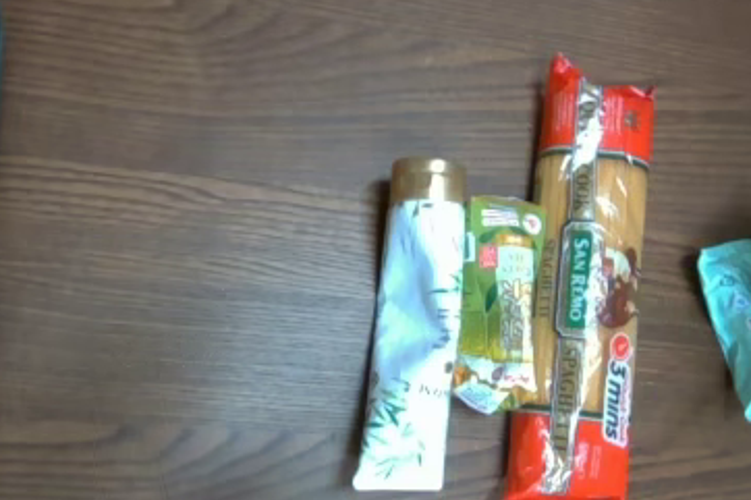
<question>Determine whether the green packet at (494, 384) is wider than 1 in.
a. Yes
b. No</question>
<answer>a</answer>
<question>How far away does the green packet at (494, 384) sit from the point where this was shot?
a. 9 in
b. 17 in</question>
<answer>b</answer>
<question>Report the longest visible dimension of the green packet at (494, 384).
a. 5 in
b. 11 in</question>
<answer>a</answer>
